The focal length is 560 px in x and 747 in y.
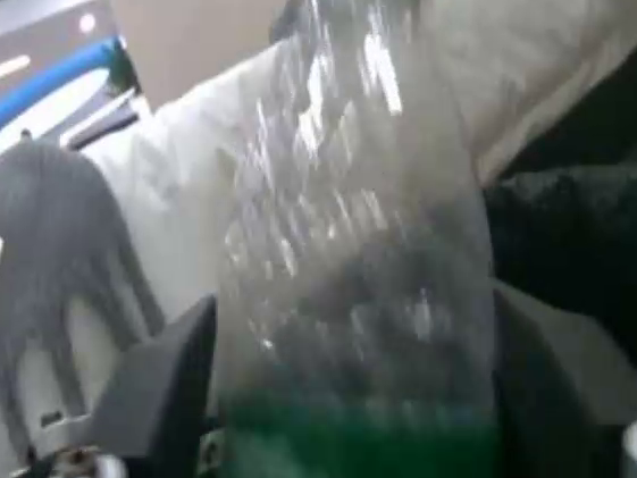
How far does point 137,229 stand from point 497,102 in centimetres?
52.8

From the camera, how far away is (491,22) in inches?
32.96

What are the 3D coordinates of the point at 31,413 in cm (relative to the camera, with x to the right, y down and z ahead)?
(-25.3, 11.6, 48.3)

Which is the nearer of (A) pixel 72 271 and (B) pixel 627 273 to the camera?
(B) pixel 627 273

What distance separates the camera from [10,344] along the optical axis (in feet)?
1.616

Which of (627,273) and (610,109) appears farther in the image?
(610,109)

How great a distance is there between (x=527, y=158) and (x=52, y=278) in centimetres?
69.9

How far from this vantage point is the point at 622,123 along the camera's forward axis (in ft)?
3.514

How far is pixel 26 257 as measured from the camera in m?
0.516

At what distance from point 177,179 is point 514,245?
410 mm

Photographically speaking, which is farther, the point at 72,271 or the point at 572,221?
the point at 72,271

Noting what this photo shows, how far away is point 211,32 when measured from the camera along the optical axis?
2729 mm

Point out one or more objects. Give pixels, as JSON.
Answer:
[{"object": "bottle", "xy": [355, 316]}]

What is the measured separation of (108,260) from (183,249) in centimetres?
7.3

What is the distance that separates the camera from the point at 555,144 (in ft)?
3.088

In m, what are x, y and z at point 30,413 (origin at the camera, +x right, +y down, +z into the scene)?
(-0.254, 0.116, 0.483)

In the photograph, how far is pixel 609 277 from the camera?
232 millimetres

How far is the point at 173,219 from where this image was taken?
1.866ft
